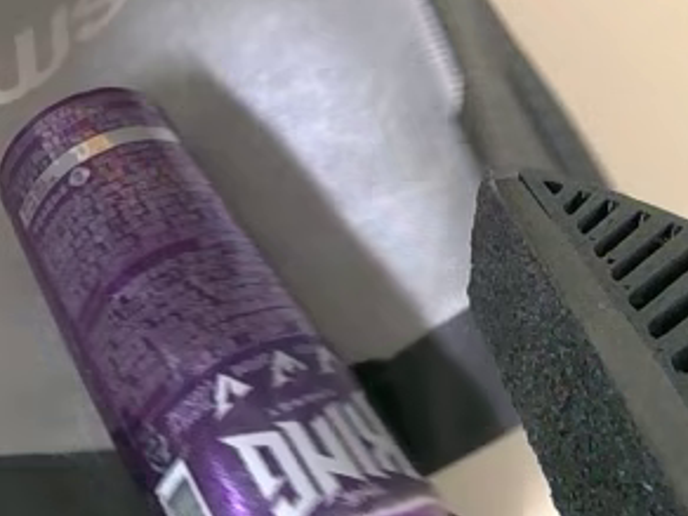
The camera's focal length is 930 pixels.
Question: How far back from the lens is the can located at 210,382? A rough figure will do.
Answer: 9 inches

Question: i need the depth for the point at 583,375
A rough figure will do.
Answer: 3 inches

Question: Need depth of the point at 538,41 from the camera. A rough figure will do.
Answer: 12 inches

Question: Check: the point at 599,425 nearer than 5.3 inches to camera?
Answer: yes

